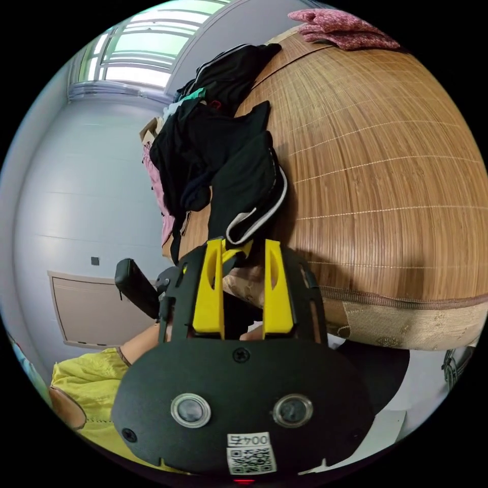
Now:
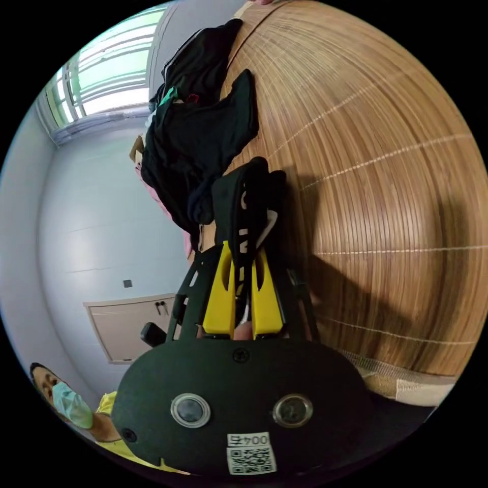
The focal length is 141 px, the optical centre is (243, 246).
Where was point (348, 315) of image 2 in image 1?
[300, 256]
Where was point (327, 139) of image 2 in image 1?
[299, 162]
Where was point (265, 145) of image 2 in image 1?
hidden
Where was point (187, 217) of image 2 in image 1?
[179, 202]
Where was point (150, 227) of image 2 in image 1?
[130, 209]
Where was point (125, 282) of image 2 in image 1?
[93, 259]
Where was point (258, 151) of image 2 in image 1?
hidden
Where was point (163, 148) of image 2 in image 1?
[180, 137]
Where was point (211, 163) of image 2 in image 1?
[216, 161]
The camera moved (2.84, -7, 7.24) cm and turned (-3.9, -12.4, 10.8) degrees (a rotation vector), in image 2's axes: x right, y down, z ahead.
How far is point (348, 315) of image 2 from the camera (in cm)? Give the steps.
Match in image 1: (300, 256)
Lens distortion: too large to triangulate
Depth by eye: about 8.4 cm
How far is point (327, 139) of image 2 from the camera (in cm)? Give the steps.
Match in image 1: (299, 162)
Lens distortion: too large to triangulate
Depth by eye: about 8.3 cm
